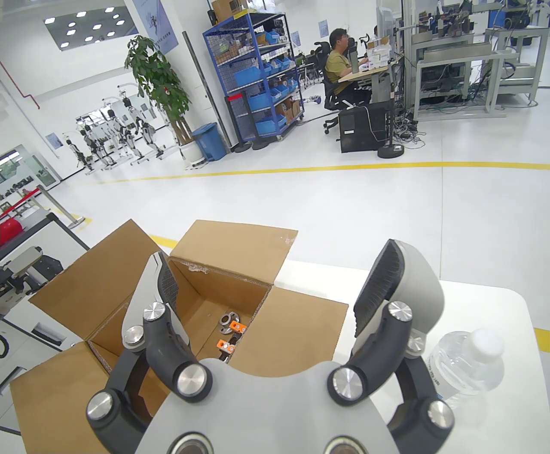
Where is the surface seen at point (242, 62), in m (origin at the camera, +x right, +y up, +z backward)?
(-0.436, 2.583, -3.154)

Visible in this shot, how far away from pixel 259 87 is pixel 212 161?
142.0 centimetres

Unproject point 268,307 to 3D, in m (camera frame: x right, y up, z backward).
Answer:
(-0.004, -0.118, -0.311)

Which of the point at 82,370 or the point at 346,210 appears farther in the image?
the point at 346,210

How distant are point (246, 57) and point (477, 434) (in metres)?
3.96

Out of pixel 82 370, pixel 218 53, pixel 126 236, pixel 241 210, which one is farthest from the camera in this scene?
pixel 218 53

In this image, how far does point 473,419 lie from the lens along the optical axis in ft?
0.85

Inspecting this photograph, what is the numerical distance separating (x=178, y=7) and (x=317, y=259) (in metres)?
3.60

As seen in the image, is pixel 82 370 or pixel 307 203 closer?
pixel 82 370

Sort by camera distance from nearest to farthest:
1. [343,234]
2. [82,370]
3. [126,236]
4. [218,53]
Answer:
[82,370] < [126,236] < [343,234] < [218,53]

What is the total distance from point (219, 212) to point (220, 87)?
7.609 ft

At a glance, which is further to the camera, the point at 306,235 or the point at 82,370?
the point at 306,235

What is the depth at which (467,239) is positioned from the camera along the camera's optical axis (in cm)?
114.5

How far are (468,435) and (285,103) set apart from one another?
13.463 feet

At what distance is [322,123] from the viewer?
3.66 meters

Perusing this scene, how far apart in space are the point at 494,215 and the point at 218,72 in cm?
359.9

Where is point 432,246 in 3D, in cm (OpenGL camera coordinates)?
(93.4, -10.4, -118.2)

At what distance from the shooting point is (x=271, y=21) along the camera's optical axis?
122.30 inches

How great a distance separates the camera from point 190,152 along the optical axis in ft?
11.61

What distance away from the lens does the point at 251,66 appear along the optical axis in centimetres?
296.4

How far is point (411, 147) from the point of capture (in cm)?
212.5

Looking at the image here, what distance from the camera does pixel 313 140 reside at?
122.30 inches

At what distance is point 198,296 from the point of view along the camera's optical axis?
0.56 meters
